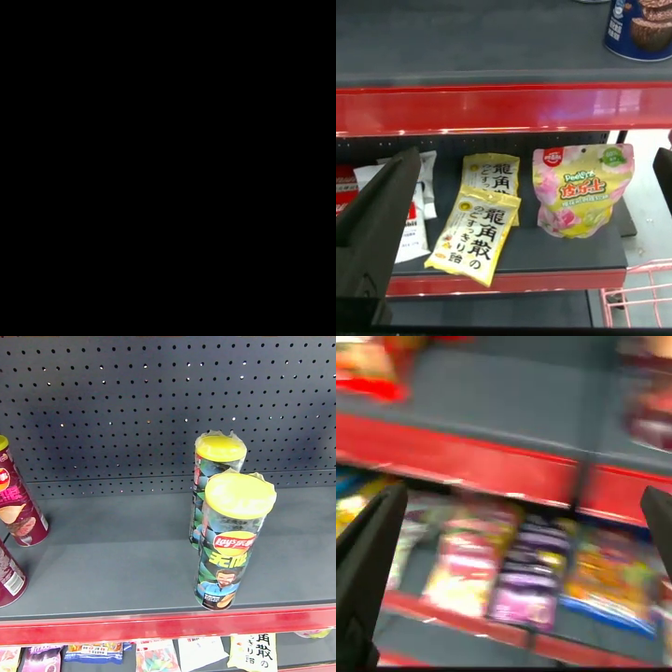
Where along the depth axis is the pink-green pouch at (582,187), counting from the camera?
approximately 0.523 m
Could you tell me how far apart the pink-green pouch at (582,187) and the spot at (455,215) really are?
approximately 0.267 m
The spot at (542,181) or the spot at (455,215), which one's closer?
the spot at (542,181)
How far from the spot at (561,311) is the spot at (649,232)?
approximately 0.513 m
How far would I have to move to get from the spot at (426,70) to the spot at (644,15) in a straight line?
approximately 0.176 m
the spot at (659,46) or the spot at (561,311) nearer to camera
the spot at (659,46)
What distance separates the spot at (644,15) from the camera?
approximately 0.230 m
